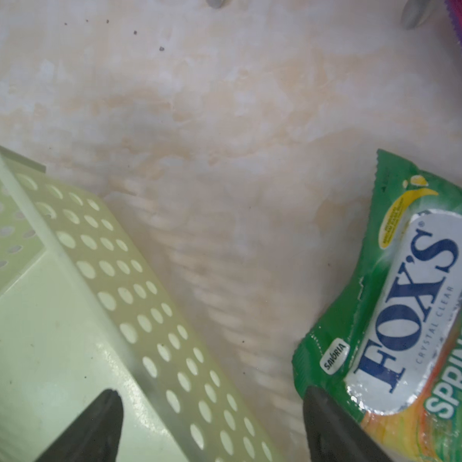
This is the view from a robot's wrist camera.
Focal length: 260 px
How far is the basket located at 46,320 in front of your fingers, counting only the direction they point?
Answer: 8.4 cm.
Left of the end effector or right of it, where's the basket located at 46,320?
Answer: Left.
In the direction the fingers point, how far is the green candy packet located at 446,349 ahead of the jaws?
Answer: 3.3 cm.
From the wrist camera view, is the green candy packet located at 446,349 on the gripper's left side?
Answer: Nope.
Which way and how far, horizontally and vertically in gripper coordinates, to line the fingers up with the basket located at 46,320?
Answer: Left by 12.5 cm, down by 4.2 cm.
